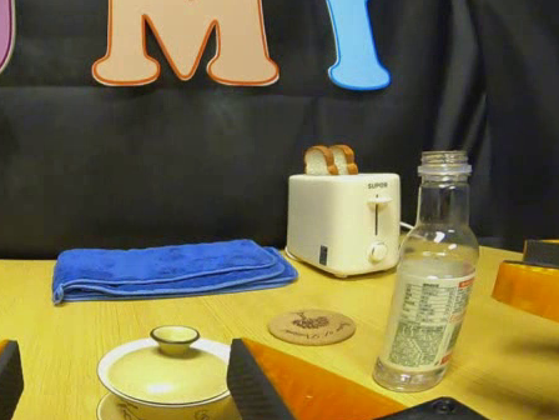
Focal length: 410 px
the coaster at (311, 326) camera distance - 39 cm.
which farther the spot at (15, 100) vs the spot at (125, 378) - The spot at (15, 100).
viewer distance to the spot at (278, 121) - 73 cm.
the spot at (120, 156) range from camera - 62 cm.
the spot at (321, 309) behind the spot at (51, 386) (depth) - 22 cm.
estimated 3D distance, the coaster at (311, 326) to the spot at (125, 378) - 24 cm.
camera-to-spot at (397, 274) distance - 27 cm.
